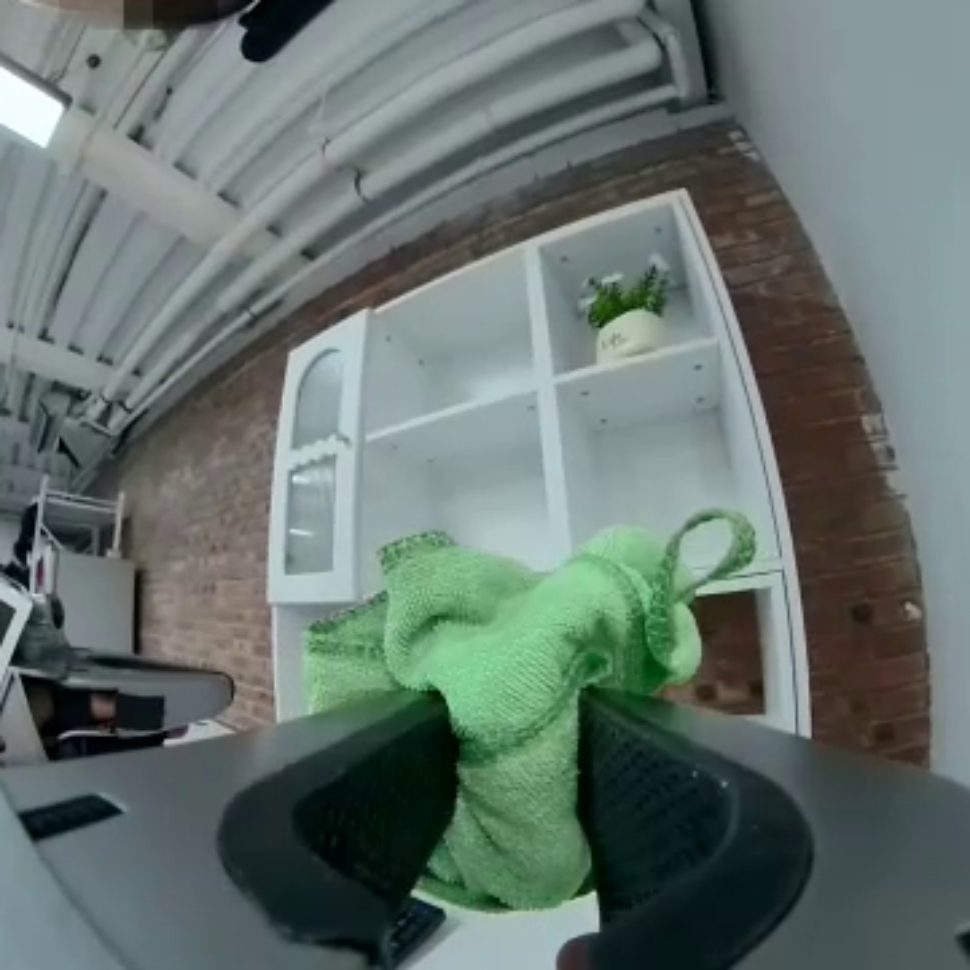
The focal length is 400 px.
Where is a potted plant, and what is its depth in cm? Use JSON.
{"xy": [627, 310], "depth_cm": 62.0}
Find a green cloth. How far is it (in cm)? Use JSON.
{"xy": [509, 643], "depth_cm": 9.6}
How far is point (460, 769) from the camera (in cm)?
9.5
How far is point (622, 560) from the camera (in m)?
0.114
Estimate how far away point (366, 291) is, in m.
1.409
